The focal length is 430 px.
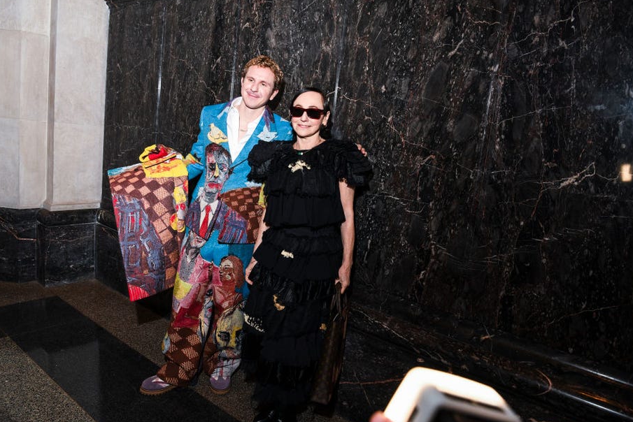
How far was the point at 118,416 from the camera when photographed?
2509 millimetres

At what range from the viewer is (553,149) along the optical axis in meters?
2.10

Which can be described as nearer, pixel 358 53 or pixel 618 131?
pixel 618 131

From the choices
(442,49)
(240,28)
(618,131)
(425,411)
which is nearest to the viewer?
(425,411)

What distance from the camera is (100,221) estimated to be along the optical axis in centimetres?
456

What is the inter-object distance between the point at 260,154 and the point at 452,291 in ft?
4.40

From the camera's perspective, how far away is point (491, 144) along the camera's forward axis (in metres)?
2.28

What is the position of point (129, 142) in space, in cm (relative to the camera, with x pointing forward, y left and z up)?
(427, 186, 68)

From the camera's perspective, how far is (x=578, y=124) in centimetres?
204

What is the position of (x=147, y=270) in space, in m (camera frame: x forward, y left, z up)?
(2.79, 1.10, -0.39)

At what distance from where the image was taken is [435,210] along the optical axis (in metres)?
2.47

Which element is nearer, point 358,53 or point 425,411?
point 425,411

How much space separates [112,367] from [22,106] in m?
2.80

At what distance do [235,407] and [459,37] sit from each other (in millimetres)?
2587

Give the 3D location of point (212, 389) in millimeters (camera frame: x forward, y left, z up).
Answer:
(2928, 709, -1215)

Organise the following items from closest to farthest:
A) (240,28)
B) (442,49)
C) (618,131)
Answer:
(618,131), (442,49), (240,28)

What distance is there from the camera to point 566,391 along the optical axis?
205cm

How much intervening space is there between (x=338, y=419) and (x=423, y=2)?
2585mm

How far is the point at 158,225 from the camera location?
2.78m

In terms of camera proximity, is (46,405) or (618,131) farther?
(46,405)

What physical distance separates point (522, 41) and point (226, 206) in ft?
6.05

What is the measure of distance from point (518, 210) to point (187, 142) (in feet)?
8.76

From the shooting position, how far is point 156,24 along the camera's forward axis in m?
3.93
